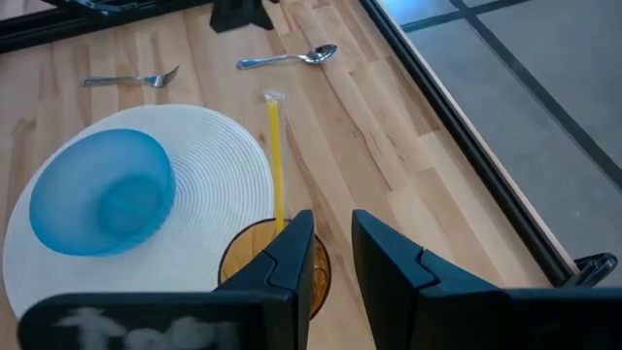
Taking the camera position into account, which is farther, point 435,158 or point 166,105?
point 166,105

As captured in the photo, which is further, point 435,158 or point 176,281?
point 435,158

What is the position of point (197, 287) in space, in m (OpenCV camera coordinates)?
(-0.139, 0.141, 0.391)

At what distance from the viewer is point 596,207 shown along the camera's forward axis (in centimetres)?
127.5

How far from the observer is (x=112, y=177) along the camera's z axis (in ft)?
1.48

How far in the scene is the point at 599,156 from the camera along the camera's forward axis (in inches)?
54.48

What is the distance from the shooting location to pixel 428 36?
1.76 meters

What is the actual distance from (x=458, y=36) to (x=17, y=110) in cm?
192.0

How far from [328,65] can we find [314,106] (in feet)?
0.31

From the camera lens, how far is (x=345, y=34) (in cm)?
59.6

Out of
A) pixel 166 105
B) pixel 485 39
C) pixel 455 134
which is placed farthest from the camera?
pixel 485 39

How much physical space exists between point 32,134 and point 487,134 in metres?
1.58

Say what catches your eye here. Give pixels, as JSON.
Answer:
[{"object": "yellow straw", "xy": [274, 157]}]

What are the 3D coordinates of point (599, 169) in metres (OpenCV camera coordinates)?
(1.252, -0.015, 1.354)

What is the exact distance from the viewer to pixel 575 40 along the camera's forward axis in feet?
5.63

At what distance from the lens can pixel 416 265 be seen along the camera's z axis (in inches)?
2.68

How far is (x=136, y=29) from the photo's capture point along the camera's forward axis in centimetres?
62.0

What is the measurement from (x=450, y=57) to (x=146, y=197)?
1710 millimetres
